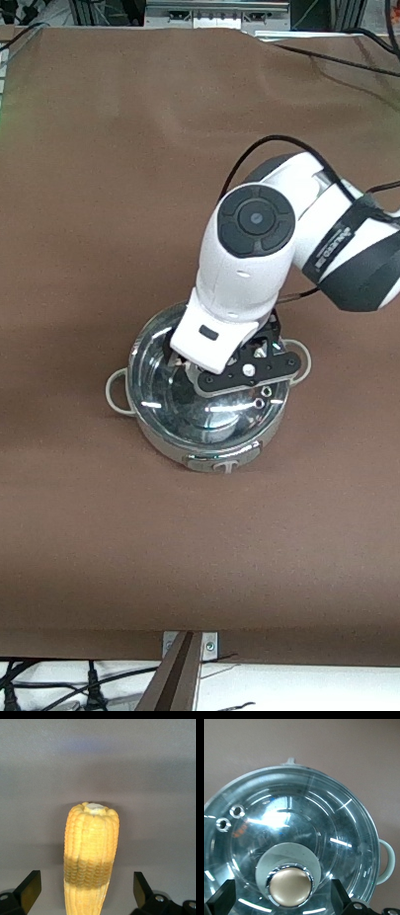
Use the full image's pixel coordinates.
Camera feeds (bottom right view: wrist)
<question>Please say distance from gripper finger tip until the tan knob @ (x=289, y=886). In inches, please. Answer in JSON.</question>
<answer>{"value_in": 0.7}</answer>
